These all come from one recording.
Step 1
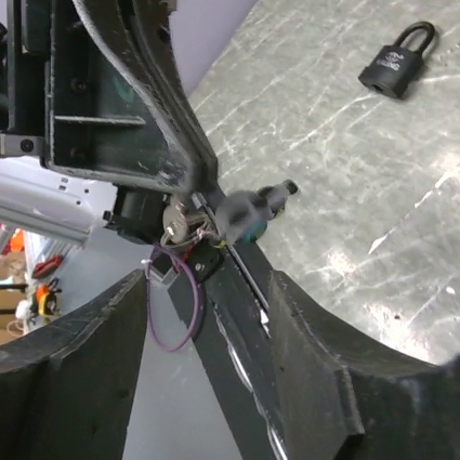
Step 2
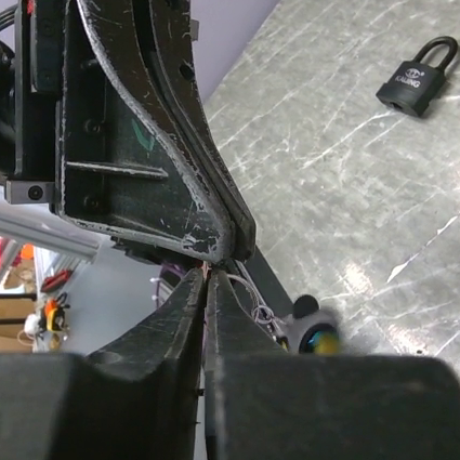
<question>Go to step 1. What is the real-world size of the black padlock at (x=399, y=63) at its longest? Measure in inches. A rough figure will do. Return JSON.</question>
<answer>{"answer_in": 4}</answer>
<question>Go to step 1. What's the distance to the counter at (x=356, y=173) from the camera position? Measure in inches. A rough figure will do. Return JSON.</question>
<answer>{"answer_in": 19}</answer>
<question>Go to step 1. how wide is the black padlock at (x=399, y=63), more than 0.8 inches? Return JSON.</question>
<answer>{"answer": true}</answer>
